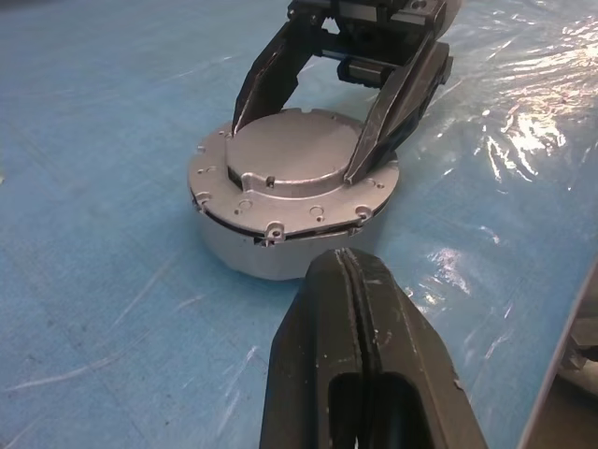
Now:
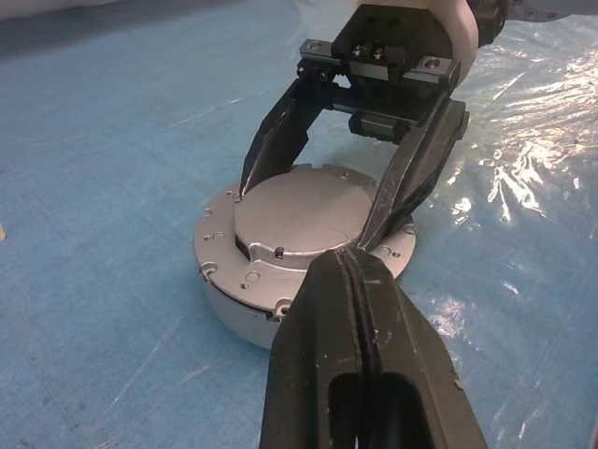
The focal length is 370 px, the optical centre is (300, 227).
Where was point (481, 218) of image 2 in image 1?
[466, 170]
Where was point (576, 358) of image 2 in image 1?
[544, 293]
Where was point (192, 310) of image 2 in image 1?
[187, 247]
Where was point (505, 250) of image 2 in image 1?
[486, 198]
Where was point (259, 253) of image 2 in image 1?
[251, 182]
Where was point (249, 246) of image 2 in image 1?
[242, 176]
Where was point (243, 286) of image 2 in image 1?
[236, 212]
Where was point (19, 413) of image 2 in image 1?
[25, 333]
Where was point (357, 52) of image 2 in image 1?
out of view
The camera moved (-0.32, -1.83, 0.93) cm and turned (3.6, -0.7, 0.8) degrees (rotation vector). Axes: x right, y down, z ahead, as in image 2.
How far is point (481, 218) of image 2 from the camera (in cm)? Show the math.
In image 1: (466, 170)
Lens distortion: small
Without the rotation = (466, 170) rotated by (-3.6, 0.7, -0.8) degrees = (469, 191)
Disparity in y = 191 - 218 = -27 px
Pixels from centre = 191 - 227 = -36 px
Depth = (focal length * move down - pixels from centre * move ahead) / disparity = (370 * (-1.83) - (-36) * 0.93) / (-27) = (-677.1 - (-33.48)) / (-27) = -643.62 / (-27) = 23.8 cm
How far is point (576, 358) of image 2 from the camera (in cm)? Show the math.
In image 1: (544, 293)
Lens distortion: small
Without the rotation = (544, 293) rotated by (-3.6, 0.7, -0.8) degrees = (555, 314)
Disparity in y = 314 - 358 = -44 px
Pixels from centre = 314 - 227 = 87 px
Depth = (focal length * move down - pixels from centre * move ahead) / disparity = (370 * (-1.83) - 87 * 0.93) / (-44) = (-677.1 - 80.91) / (-44) = -758.01 / (-44) = 17.2 cm
